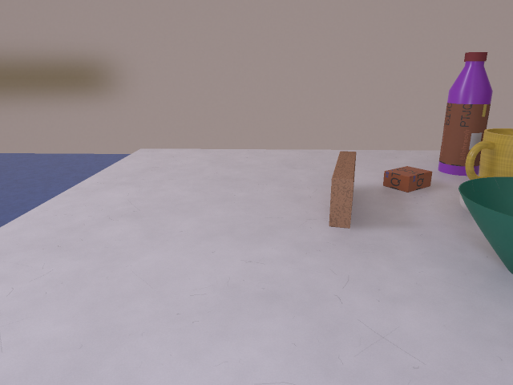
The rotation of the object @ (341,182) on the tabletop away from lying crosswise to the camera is 75°.
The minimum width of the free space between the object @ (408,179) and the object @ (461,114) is 91 mm.
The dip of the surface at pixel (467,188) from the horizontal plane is 61°.
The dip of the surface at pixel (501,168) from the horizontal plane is 86°.
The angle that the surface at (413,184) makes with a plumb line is 0°.
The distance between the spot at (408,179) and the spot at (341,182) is 176 mm.
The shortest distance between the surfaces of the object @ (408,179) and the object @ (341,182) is 49 mm.
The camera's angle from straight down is 73°.
